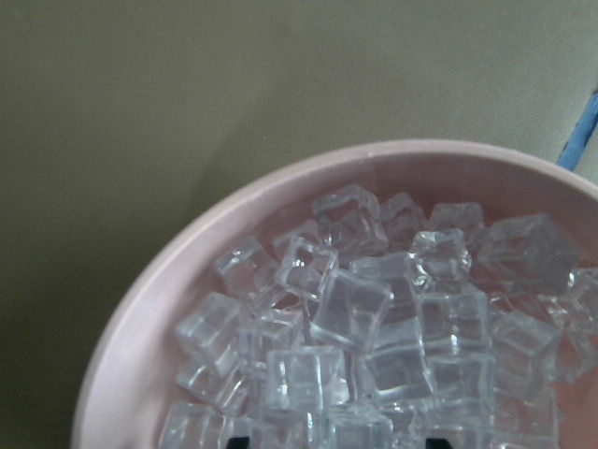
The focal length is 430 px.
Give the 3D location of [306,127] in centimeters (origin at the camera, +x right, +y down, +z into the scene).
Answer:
(0.3, -4.7, 21.1)

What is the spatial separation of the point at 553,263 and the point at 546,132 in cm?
9.4

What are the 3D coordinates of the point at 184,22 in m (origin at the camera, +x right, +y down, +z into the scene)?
(-0.054, -0.093, 0.201)

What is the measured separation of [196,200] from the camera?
0.213m

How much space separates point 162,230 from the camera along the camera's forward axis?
0.702ft

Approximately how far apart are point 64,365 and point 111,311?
0.123 feet

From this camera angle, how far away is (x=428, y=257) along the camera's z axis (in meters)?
0.160

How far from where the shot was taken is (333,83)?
0.686ft

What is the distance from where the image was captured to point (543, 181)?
125mm

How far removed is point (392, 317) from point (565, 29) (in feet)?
0.559

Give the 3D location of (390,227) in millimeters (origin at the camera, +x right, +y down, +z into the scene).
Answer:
(36, 2, 172)

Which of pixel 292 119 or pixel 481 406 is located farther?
pixel 292 119

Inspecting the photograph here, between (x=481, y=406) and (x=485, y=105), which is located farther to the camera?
(x=485, y=105)

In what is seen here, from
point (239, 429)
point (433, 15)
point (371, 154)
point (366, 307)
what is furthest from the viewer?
point (433, 15)

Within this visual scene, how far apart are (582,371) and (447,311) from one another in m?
0.068

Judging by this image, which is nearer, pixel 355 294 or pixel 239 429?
pixel 355 294

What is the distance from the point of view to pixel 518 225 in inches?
6.17

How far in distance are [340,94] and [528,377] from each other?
5.73 inches

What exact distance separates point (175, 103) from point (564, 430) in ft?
0.753

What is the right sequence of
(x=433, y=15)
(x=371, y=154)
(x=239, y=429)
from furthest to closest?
(x=433, y=15), (x=239, y=429), (x=371, y=154)

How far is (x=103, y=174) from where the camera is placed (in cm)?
20.8

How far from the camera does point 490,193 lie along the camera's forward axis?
0.154 m

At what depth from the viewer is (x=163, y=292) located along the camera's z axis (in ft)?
0.465
